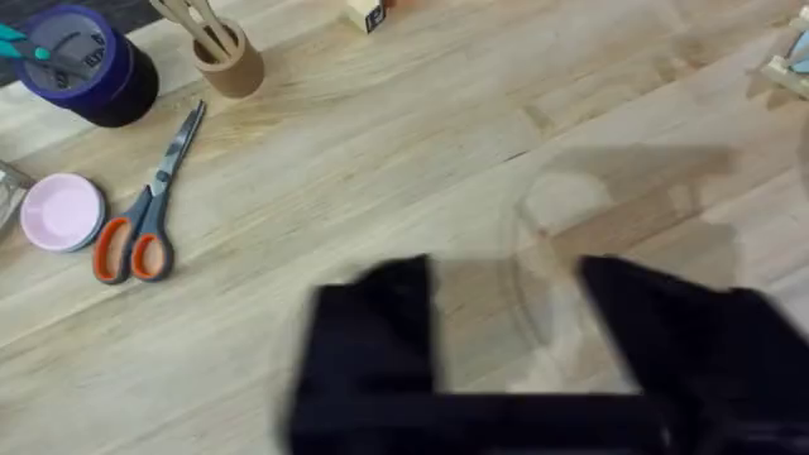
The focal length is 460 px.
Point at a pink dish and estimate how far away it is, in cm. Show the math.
Pixel: (62, 210)
Opposite edges: (63, 173), (63, 252)
Apparent size = 252 − 173 = 79 px
Real size ≈ 8.1 cm
Distance = focal length × real size ÷ apparent size = 460 × 8.1 ÷ 79 = 47.2 cm
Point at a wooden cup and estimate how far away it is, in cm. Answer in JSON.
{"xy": [229, 61], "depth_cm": 44.8}
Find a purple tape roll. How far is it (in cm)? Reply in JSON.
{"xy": [86, 57], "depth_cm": 43.7}
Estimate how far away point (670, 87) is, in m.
0.49
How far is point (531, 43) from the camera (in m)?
0.50
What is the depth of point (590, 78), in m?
0.49
